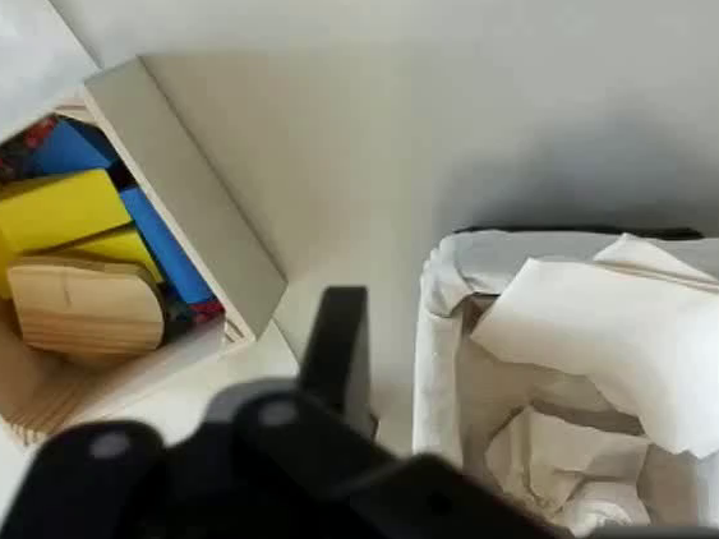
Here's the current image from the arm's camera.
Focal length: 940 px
- point column 644, row 516 z-depth: 17 in
- range point column 429, row 90 to point column 644, row 516: 9 in
- distance from camera to point column 462, row 182: 17 in
- depth to point column 690, row 417: 16 in
- point column 312, row 281 depth: 18 in
- point column 312, row 281 to point column 690, row 417 straight line: 7 in
- point column 234, row 341 depth (from camera): 16 in
- depth of point column 321, row 239: 18 in
